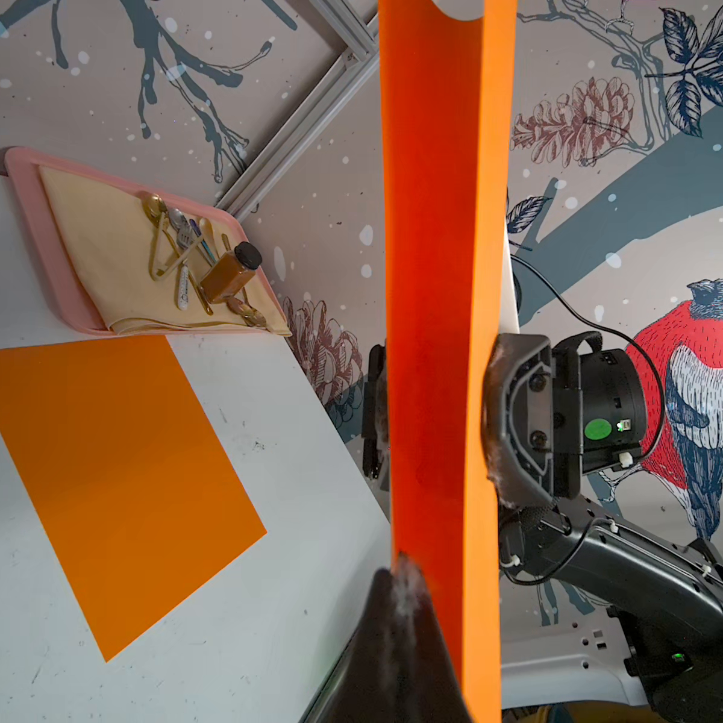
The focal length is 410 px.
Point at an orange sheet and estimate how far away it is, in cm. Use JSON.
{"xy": [149, 518], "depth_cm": 43.2}
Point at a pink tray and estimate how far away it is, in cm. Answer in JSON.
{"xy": [24, 159], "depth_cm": 52.3}
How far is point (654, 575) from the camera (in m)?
0.272
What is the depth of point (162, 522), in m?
0.441
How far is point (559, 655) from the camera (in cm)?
40.1
